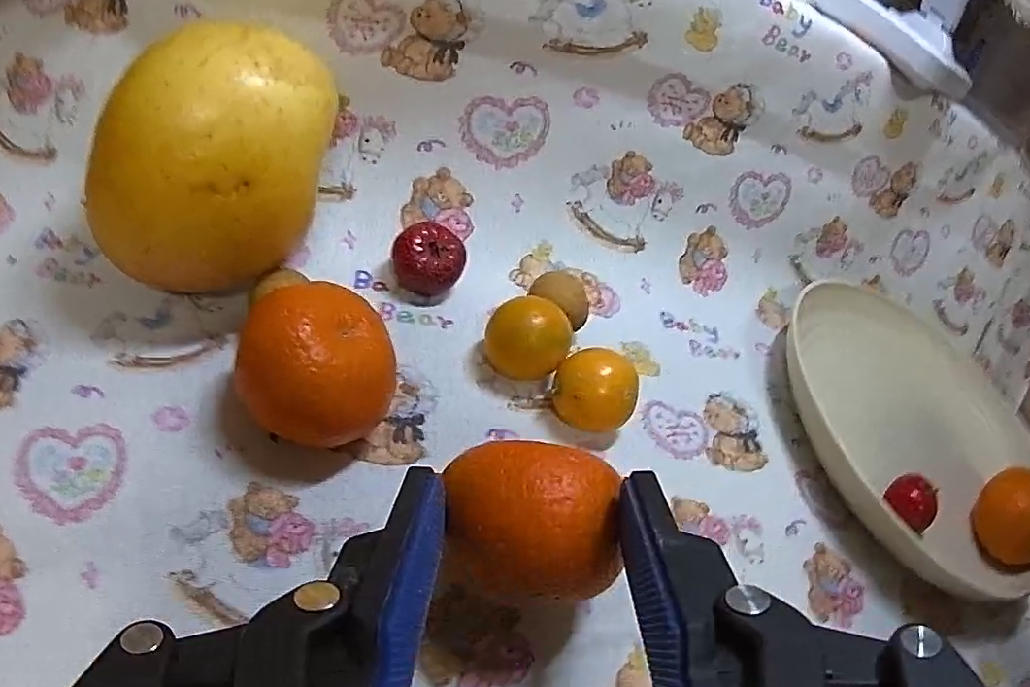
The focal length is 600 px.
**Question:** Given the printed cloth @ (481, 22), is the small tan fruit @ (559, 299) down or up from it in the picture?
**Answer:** down

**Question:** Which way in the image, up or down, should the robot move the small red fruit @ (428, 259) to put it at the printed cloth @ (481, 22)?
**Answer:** up

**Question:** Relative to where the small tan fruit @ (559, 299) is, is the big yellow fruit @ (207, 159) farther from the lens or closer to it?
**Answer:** closer

